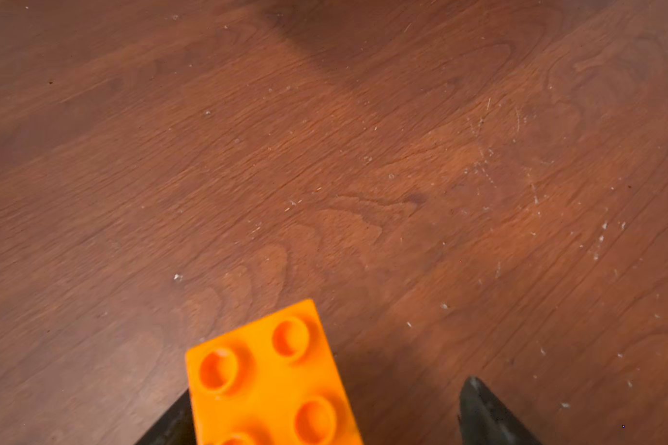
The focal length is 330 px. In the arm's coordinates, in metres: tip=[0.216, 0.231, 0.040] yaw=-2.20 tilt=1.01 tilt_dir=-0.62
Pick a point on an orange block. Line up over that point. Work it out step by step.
Orange block: at (278, 435)
Going straight down, the gripper lands at: (340, 399)
Error right in the picture: about -0.012 m
Error up in the picture: about -0.007 m
Picture right, in the arm's axes = (cos(yaw), sin(yaw)) = (cos(-2.20), sin(-2.20)) = (-0.589, -0.808)
Picture up, in the arm's axes = (-sin(yaw), cos(yaw)) = (0.808, -0.589)
Move = error right * picture right + error up * picture up = -0.012 * (-0.589, -0.808) + (-0.007) * (0.808, -0.589) = (0.001, 0.014) m
New position = tip + move = (0.216, 0.231) + (0.001, 0.014) = (0.217, 0.245) m
Distance to move = sqrt(0.001^2 + 0.014^2) = 0.014 m
Already lined up (within 0.02 m)? 0.014 < 0.02, so yes
